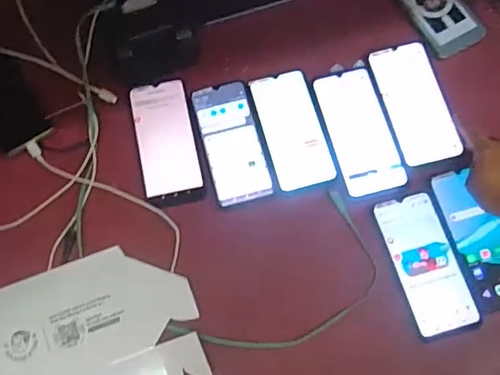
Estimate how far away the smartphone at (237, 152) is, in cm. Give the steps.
Edges: (216, 86), (248, 201)
True size across the view ≈ 14.9 cm
Size in pixels = sqrt((248 - 216)^2 + (201 - 86)^2) = 119 px
Focal length ≈ 500 px
Distance = focal length * true size / size in pixels = 500 * 14.9 / 119 = 62.6 cm
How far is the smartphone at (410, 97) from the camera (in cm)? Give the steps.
Edges: (395, 46), (438, 162)
True size across the view ≈ 15.4 cm
Size in pixels = sqrt((438 - 395)^2 + (162 - 46)^2) = 124 px
Distance = focal length * true size / size in pixels = 500 * 15.4 / 124 = 62.1 cm
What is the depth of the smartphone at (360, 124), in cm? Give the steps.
Edges: (337, 73), (381, 192)
True size across the view ≈ 15.8 cm
Size in pixels = sqrt((381 - 337)^2 + (192 - 73)^2) = 127 px
Distance = focal length * true size / size in pixels = 500 * 15.8 / 127 = 62.2 cm
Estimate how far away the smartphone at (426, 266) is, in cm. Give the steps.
Edges: (403, 197), (456, 332)
True size across the view ≈ 16.6 cm
Size in pixels = sqrt((456 - 403)^2 + (332 - 197)^2) = 145 px
Distance = focal length * true size / size in pixels = 500 * 16.6 / 145 = 57.2 cm
